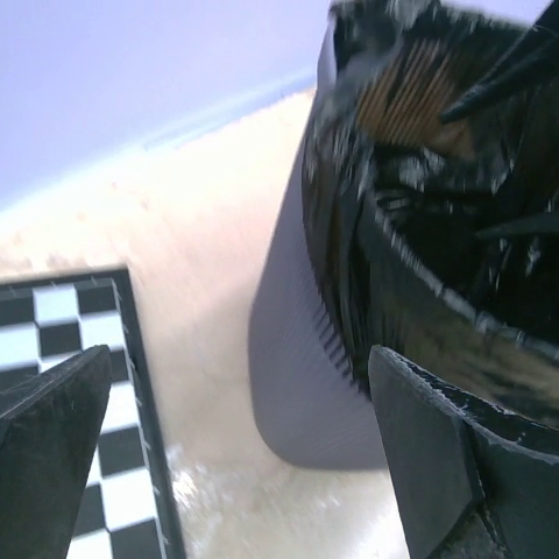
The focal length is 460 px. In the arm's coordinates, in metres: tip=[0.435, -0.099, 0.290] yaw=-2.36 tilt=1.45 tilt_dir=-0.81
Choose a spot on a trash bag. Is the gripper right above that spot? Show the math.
Trash bag: at (423, 179)
Spot straight below the gripper: (184, 502)
Gap right in the picture ≈ 0.159 m
Gap up in the picture ≈ 0.211 m
Picture right, in the arm's axes = (cos(yaw), sin(yaw)) = (cos(-2.36), sin(-2.36)) = (-0.710, -0.704)
Picture up, in the arm's axes = (-sin(yaw), cos(yaw)) = (0.704, -0.710)
Move = gap right × picture right + gap up × picture up = 0.159 × (-0.710, -0.704) + 0.211 × (0.704, -0.710) = (0.036, -0.262) m
Target = tip + move = (0.435, -0.099) + (0.036, -0.262) = (0.471, -0.361) m
Distance to move = √(0.036² + (-0.262)²) = 0.264 m
Lined up (within 0.02 m)? 0.264 ≥ 0.02, so no
